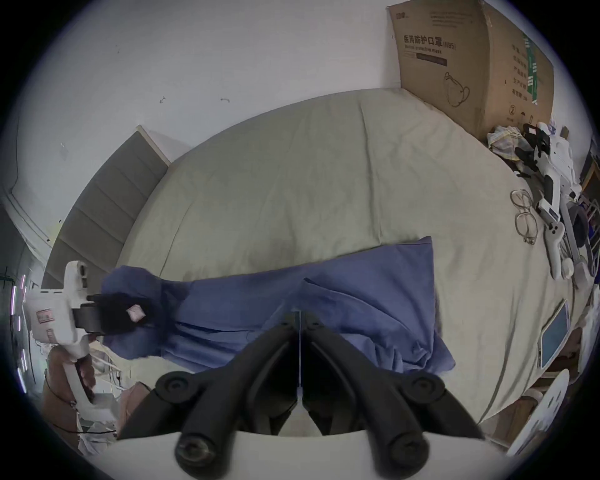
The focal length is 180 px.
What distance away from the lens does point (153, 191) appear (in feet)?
2.538

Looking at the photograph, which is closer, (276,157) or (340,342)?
(340,342)

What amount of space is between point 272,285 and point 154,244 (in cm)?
47.2

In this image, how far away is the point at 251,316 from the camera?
218 millimetres

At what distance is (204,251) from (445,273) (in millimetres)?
428

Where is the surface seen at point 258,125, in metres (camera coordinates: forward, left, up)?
(0.668, 0.185, 0.509)

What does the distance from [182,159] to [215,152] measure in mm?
392

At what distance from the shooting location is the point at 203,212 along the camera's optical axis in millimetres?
420

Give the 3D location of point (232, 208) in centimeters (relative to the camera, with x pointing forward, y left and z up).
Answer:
(38.3, 15.5, 7.3)

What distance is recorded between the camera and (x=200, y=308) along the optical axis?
9.41 inches

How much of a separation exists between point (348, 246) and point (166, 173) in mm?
1183

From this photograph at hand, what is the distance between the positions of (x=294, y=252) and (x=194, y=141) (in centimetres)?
108.5

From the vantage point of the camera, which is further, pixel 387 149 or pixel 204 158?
pixel 204 158

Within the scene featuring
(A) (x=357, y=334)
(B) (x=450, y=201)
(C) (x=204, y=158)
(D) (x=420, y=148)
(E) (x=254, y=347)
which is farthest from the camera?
(C) (x=204, y=158)

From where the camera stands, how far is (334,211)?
29.3 cm

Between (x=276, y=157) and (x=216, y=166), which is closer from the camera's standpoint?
(x=276, y=157)

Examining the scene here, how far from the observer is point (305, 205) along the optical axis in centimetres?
31.9

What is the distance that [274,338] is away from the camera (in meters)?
0.074

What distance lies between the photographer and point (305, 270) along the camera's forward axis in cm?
24.0

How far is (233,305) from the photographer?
9.33 inches

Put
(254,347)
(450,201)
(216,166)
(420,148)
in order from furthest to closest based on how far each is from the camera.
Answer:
(216,166) > (420,148) > (450,201) > (254,347)

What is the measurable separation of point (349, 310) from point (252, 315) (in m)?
0.126

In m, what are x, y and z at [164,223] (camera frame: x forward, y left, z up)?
(0.482, 0.454, 0.057)
